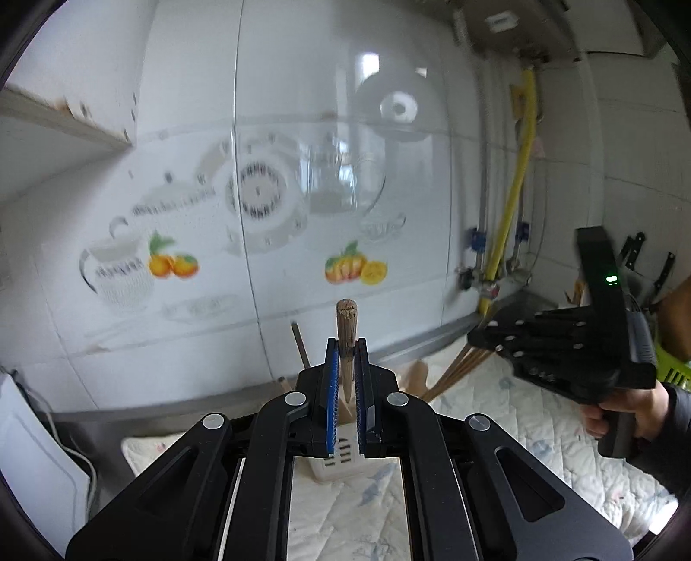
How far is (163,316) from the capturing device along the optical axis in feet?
0.903

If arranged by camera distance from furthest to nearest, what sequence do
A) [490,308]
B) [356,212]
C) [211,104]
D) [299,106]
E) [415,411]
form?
[490,308] > [356,212] > [299,106] > [211,104] > [415,411]

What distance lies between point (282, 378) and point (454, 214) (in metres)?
0.380

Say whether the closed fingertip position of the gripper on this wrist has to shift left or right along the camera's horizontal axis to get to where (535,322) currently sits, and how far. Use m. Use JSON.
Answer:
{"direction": "right", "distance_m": 0.173}

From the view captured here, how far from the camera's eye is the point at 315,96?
272 millimetres

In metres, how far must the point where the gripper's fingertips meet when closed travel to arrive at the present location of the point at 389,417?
0.059

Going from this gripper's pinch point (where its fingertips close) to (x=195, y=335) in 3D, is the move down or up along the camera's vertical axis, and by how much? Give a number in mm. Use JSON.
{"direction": "down", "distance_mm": 39}

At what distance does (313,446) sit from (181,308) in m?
0.296

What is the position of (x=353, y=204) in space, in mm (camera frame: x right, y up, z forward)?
(8, 99, 343)

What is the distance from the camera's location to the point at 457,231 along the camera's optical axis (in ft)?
1.449

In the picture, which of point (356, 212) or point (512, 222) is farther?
point (512, 222)

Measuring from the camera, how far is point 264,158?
0.904 feet

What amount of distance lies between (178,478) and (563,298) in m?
0.684

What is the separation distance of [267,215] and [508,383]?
1.800ft

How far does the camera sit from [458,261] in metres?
0.465

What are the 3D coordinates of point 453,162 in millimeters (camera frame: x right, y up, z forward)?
(176, 195, 392)

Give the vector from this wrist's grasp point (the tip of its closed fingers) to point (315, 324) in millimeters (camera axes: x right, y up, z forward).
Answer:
(-46, -30, 245)

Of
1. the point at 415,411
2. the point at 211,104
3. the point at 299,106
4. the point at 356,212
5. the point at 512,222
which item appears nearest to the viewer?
the point at 415,411

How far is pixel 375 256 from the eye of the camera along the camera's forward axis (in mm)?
383

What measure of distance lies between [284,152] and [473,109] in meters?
0.357

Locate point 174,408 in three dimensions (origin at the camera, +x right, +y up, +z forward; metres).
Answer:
(-0.260, -0.193, 0.301)

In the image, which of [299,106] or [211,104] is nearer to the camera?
[211,104]

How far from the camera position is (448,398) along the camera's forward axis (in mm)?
451

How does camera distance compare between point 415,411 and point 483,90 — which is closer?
point 415,411

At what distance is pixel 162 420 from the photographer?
288 mm

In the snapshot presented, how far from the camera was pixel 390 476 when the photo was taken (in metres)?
0.312

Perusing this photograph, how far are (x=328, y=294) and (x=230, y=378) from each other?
0.192m
